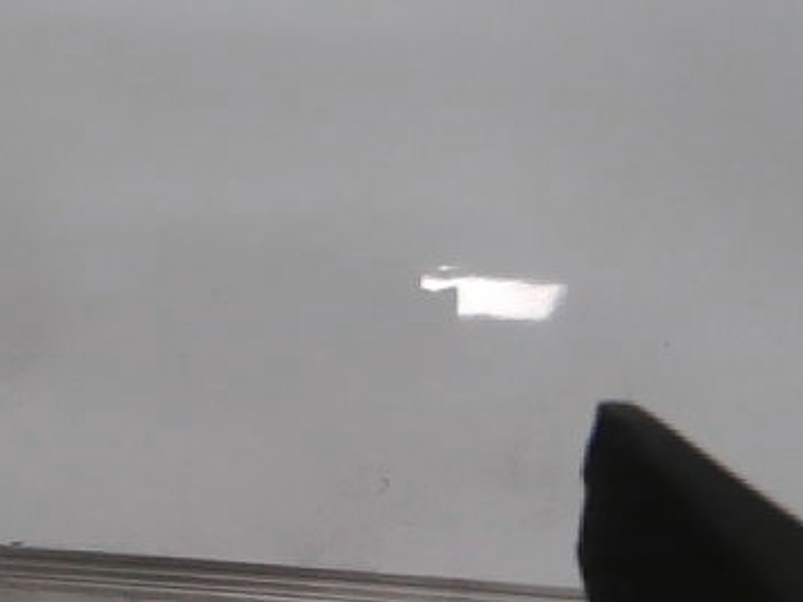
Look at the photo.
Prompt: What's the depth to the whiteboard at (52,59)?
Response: 30.9 cm

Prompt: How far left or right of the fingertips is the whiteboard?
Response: left by 6.0 cm

